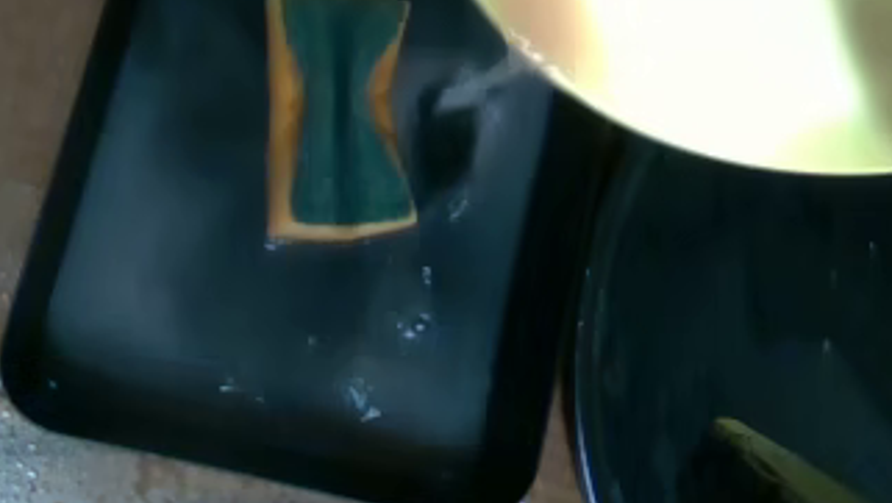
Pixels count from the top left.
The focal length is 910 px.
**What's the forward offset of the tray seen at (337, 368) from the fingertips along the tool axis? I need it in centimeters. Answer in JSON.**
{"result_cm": 20.0}

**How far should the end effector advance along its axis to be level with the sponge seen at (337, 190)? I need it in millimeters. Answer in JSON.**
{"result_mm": 211}

